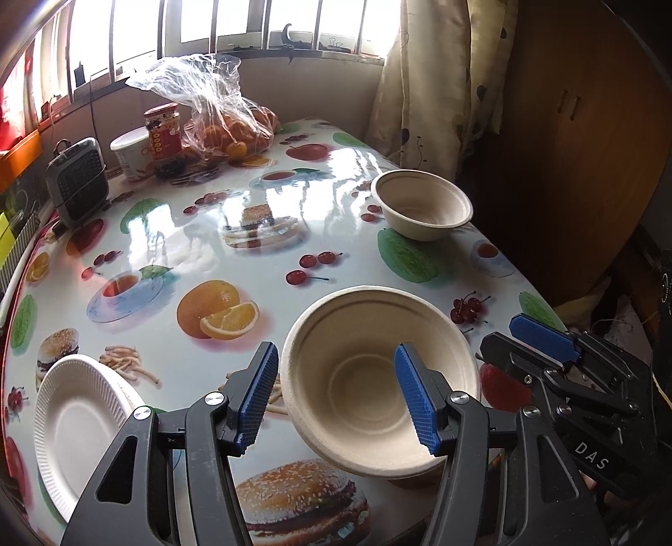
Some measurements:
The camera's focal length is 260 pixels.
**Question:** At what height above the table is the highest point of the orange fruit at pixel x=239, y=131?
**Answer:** It reaches 6 centimeters.

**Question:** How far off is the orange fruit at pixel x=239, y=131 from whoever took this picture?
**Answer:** I'd say 39 centimeters.

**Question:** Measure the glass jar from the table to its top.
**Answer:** Its top is 12 centimeters up.

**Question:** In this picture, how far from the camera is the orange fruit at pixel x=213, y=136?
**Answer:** 38 centimeters or so.

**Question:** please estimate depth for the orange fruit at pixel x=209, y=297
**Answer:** Depth: 22 centimeters.

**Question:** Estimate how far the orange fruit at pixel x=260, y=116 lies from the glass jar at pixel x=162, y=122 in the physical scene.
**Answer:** Somewhere around 20 centimeters.

